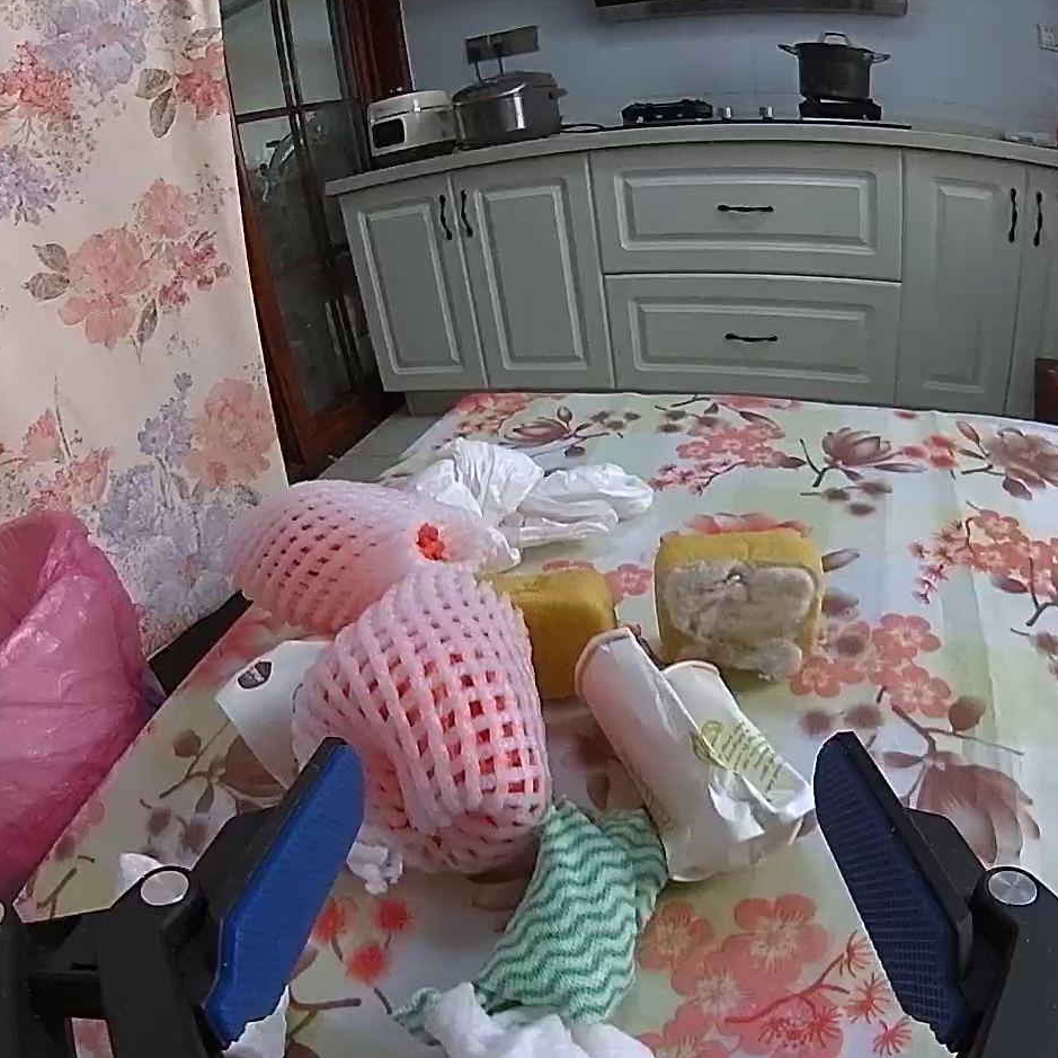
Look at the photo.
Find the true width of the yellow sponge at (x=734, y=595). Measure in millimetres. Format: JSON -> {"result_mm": 61}
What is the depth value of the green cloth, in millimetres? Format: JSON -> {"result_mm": 163}
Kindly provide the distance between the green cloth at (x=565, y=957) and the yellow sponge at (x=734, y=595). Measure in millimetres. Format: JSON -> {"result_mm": 141}
